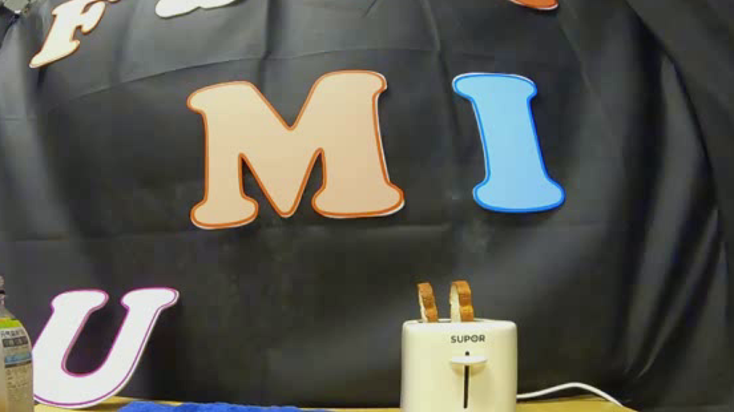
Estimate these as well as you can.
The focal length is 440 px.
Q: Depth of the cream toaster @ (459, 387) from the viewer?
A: 40.5cm
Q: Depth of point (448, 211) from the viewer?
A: 75.7cm
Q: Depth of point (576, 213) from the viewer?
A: 72.2cm
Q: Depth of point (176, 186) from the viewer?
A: 80.5cm
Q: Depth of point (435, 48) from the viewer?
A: 86.2cm
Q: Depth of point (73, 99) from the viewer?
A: 90.8cm
